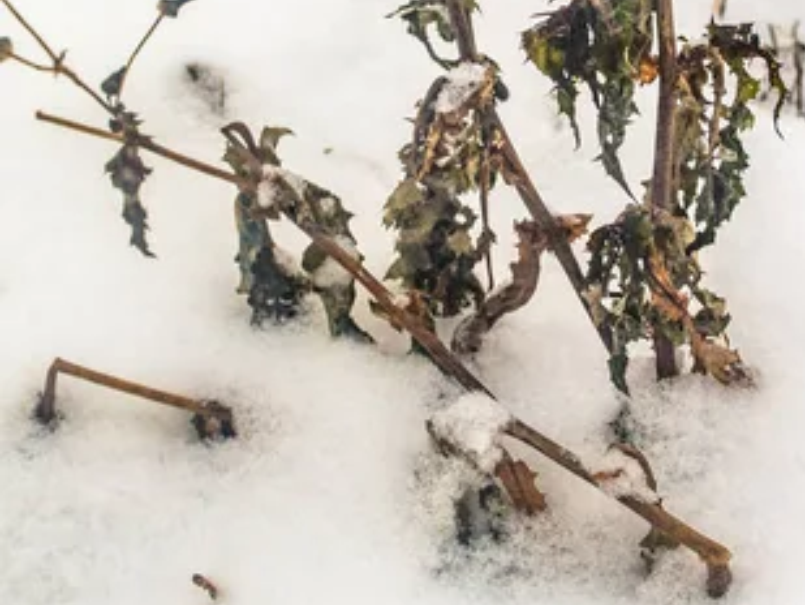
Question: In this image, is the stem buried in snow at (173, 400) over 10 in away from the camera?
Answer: yes

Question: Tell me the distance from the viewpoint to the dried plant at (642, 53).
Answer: Somewhere near 68.7 cm.

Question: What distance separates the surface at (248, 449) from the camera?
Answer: Around 80.3 cm.

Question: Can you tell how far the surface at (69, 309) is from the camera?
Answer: I'd say 83.6 cm.

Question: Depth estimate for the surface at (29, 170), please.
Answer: Looks like 88.8 cm.

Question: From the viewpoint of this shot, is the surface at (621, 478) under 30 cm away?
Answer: no

